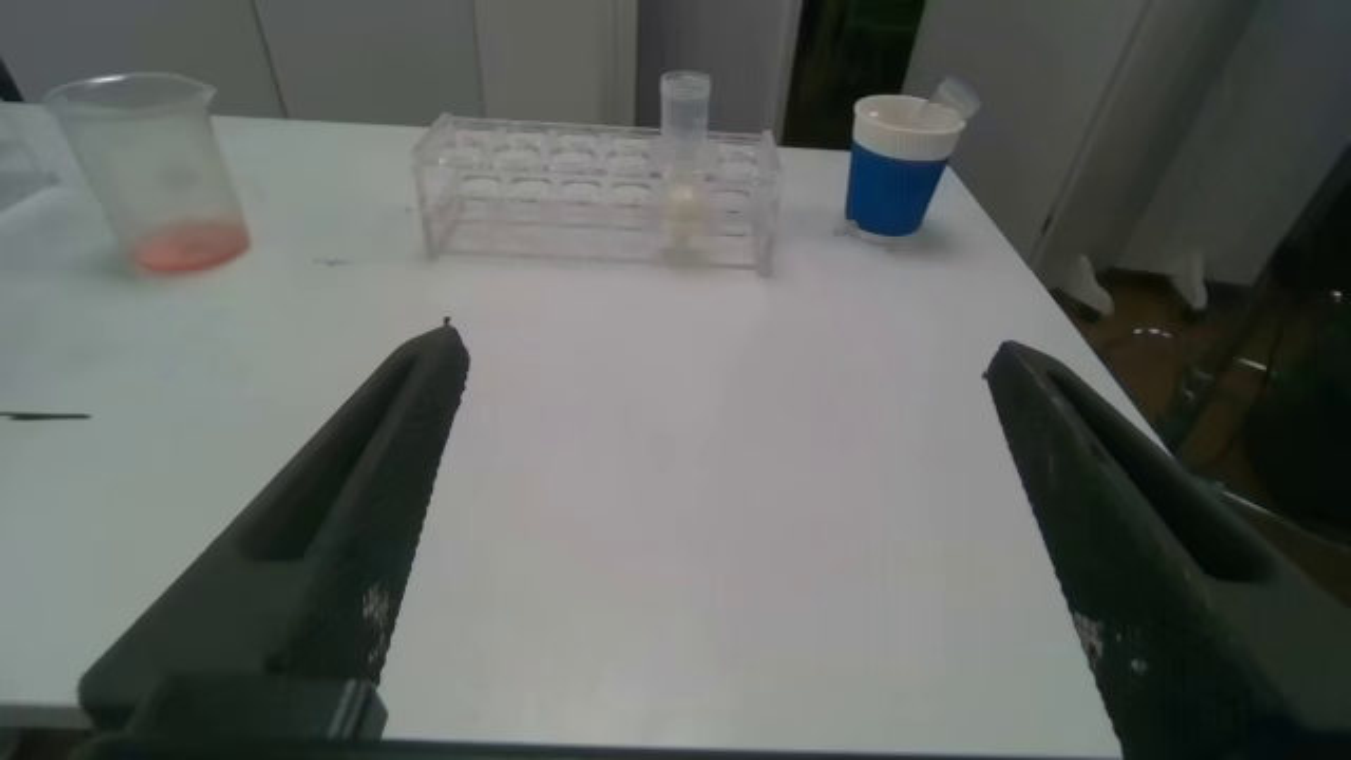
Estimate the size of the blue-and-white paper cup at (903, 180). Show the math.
True size ≈ 10.0 cm
Edges: (898, 234), (911, 98)
Size in the image = √((911 - 898)² + (234 - 98)²) = 137 px
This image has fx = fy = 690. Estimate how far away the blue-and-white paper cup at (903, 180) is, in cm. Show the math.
Distance = focal length · true size / size in the image = 690 · 10.0 / 137 = 50.4 cm
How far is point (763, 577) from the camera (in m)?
0.292
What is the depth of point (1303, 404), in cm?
125.5
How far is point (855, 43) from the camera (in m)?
2.456
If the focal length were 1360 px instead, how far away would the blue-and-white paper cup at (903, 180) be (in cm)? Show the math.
Distance = focal length · true size / size in the image = 1360 · 10.0 / 137 = 99.3 cm
